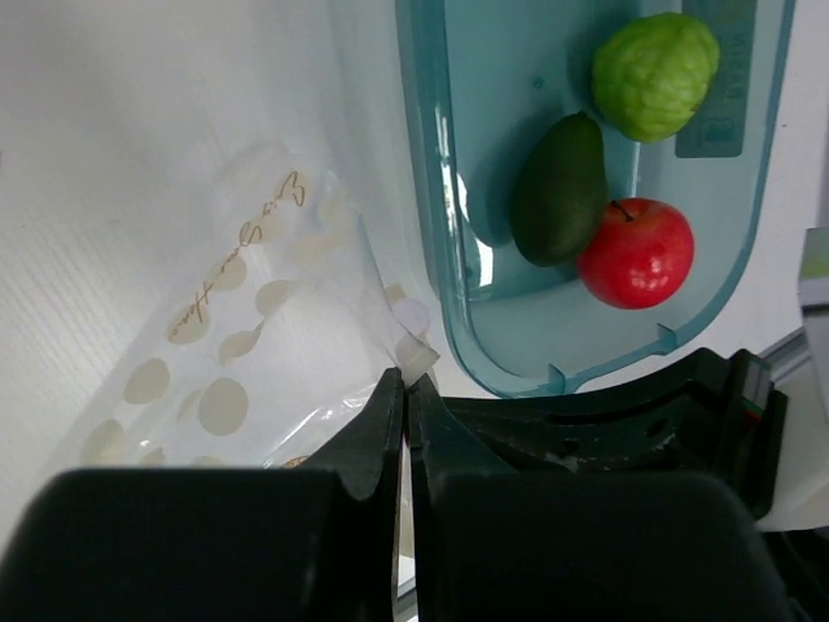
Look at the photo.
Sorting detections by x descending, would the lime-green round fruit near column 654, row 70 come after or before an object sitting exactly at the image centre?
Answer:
before
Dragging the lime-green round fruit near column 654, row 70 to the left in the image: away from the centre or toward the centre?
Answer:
toward the centre
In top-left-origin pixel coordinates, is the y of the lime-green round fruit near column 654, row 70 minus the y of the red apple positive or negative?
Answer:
negative
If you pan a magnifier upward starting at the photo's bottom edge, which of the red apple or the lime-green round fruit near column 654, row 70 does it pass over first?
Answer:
the red apple
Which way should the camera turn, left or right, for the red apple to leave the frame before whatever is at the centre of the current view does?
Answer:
left
